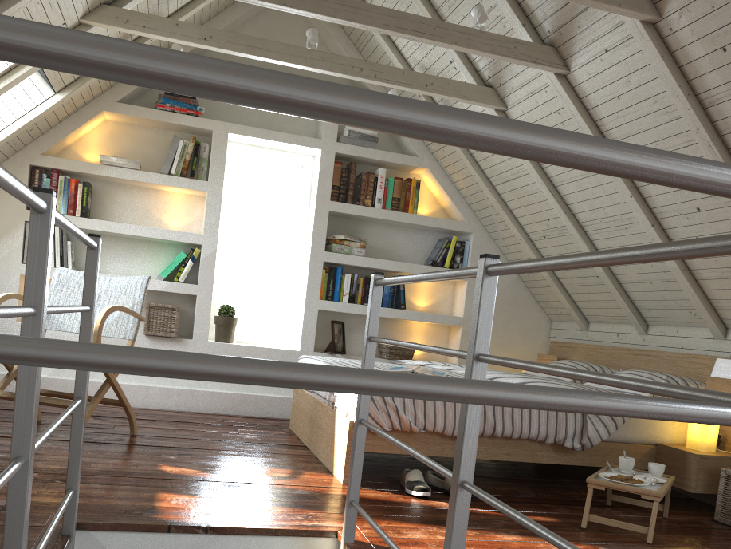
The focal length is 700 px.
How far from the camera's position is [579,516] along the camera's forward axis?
2.72 m

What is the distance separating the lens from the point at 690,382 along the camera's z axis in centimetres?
340

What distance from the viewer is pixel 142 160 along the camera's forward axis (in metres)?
4.62

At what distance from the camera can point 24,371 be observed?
114cm

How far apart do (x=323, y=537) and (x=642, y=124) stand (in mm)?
2174

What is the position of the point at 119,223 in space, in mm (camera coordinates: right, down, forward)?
(-1514, -306, 4368)

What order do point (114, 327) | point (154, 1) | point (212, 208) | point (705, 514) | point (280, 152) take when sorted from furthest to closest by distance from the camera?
1. point (280, 152)
2. point (212, 208)
3. point (154, 1)
4. point (114, 327)
5. point (705, 514)

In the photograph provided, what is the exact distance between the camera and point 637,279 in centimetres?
387

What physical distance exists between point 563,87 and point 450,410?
155cm

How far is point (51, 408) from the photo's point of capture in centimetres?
386

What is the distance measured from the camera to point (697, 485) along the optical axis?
9.79ft

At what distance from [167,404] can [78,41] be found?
417 centimetres

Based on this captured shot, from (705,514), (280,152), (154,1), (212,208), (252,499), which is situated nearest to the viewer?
(252,499)

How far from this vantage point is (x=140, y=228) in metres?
4.40

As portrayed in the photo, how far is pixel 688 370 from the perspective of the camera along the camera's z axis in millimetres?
3557

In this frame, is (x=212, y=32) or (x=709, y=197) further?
(x=212, y=32)

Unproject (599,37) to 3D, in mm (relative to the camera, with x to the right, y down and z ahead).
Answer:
(939, -943, 2985)

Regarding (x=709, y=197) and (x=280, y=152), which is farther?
(x=280, y=152)

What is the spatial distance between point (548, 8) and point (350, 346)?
8.44 ft

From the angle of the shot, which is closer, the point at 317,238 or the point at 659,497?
the point at 659,497

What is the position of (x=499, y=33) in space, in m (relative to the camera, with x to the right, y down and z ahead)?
(0.63, -1.12, 3.49)

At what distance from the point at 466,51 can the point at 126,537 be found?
2371 mm

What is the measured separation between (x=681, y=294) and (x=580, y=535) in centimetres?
168
